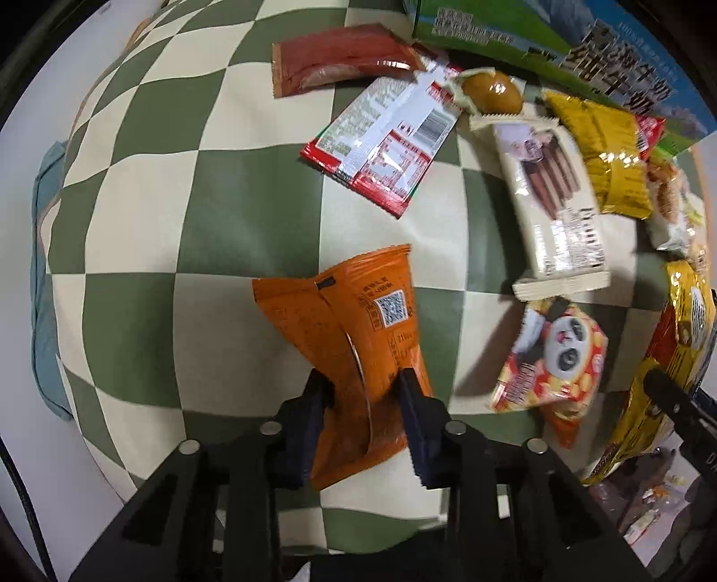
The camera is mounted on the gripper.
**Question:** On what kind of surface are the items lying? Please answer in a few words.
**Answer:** A green and white checkered cloth

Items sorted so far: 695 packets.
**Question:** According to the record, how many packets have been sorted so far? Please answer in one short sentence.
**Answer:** A total of 695 packets have been sorted so far.

**Question:** From where this photo was taken, how far away is the checkered cloth at [179, 215]?
**Answer:** 11.0 centimeters.

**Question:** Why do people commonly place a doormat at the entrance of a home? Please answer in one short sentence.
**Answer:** A doormat allows people to wipe dirt and moisture from their shoes before entering.

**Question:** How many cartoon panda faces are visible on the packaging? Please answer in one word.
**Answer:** One

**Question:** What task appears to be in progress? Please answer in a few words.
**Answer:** Picking up an orange packet

**Question:** Guess how far the orange snack packet at [354, 340] is from the lens.
**Answer:** 9.8 centimeters.

**Question:** Distance from the orange snack packet at [354, 340] to the spot at pixel [211, 180]?
**Answer:** 10.3 centimeters.

